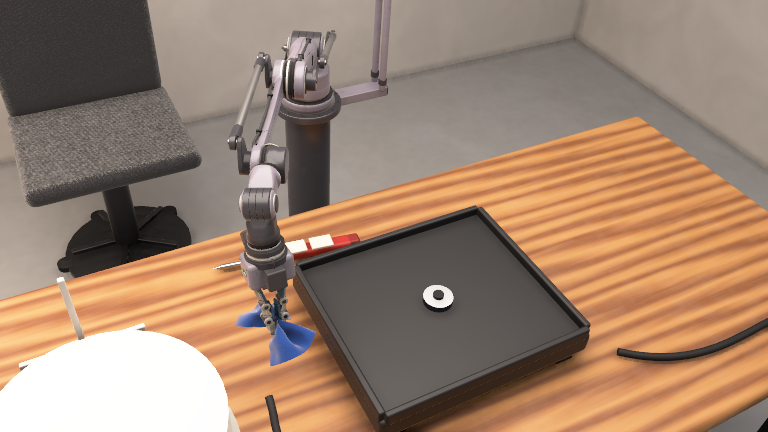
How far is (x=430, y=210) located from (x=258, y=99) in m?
1.83

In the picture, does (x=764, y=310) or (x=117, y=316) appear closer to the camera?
(x=117, y=316)

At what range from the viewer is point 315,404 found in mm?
1275

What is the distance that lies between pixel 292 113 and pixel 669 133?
91.39 inches

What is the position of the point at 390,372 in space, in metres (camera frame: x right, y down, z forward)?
(0.012, 0.280, 1.247)

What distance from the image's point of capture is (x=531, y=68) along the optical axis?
3.77 m

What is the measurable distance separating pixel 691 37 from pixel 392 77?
1465mm

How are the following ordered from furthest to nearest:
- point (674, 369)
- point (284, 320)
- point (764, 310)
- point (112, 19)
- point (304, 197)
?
point (112, 19) → point (304, 197) → point (764, 310) → point (674, 369) → point (284, 320)

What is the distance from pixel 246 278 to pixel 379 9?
0.89 meters

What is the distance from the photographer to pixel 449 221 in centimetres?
155.2

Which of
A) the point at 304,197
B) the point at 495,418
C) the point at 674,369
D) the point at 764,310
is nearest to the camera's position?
the point at 495,418

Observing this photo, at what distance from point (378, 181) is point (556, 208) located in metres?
1.31

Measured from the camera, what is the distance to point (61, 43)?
7.176 ft

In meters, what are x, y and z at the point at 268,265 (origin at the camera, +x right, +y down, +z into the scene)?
(-0.181, 0.077, 1.090)

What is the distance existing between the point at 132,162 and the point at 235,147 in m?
1.15

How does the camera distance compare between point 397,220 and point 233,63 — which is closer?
point 397,220

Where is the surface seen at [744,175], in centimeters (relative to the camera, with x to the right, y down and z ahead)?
(162.7, -18.3, 314.6)

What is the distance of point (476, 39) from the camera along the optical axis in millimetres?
3720

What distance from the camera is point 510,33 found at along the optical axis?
3.81 m

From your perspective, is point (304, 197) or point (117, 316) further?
point (304, 197)

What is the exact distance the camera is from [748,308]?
4.983 feet

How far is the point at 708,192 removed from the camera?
1821mm

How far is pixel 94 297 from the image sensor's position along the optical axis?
143.3cm
